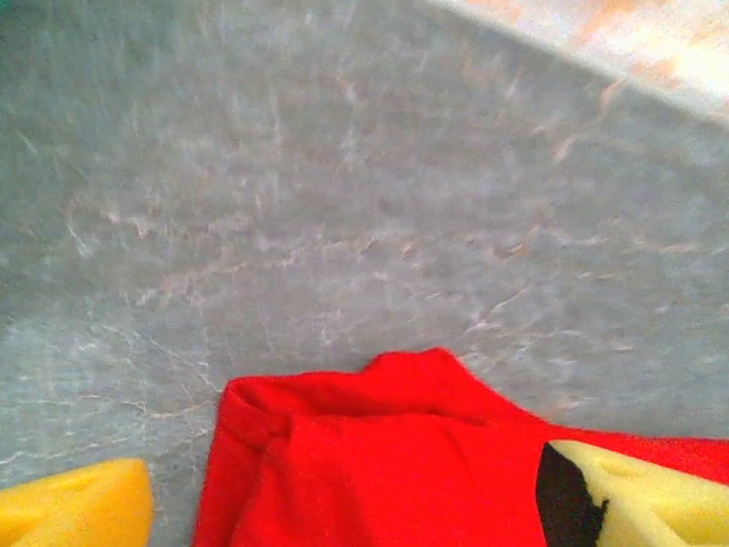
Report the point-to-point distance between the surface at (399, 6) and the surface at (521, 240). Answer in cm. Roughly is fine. 17 centimetres
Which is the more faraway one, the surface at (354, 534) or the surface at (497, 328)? the surface at (497, 328)
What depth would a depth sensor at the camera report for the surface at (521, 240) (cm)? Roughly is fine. 30 centimetres
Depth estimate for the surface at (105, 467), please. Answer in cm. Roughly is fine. 8 centimetres
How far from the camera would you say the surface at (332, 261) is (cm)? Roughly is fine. 26 centimetres
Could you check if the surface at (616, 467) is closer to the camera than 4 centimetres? no
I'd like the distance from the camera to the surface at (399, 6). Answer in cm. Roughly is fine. 34 centimetres
